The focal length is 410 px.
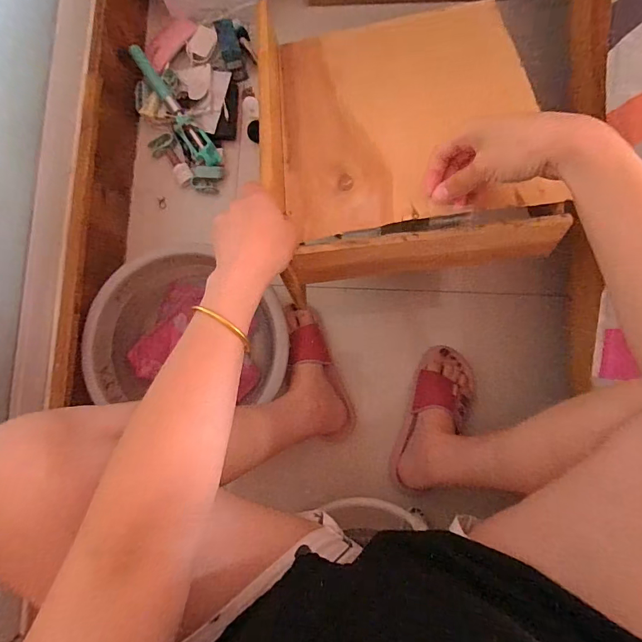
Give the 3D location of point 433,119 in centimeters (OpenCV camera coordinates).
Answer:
(12.5, -22.4, 45.2)

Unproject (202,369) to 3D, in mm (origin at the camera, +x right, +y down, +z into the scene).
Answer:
(-92, 38, 313)

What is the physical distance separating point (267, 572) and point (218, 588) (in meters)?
0.05

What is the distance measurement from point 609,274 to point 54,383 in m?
0.68

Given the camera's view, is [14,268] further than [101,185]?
No

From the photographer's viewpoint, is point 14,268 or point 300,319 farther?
point 300,319

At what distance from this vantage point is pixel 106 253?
68.7cm

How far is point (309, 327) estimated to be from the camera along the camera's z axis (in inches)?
26.95

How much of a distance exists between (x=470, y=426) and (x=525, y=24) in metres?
0.68

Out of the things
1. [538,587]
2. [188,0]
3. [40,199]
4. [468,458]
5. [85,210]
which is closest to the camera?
[538,587]

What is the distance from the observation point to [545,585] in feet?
1.12

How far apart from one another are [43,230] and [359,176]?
0.45 meters

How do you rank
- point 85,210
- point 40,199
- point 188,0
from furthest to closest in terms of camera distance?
point 188,0
point 85,210
point 40,199

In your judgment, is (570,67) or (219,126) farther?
(219,126)

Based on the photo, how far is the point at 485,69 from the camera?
464 millimetres

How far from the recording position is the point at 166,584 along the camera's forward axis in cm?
25.9

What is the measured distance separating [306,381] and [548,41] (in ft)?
2.18

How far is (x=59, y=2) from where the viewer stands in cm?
58.0

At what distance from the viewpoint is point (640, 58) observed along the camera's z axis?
455mm

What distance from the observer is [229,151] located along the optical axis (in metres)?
0.77

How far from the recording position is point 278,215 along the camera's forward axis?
0.38m

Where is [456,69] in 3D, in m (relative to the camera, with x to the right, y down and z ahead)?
(0.158, -0.294, 0.477)
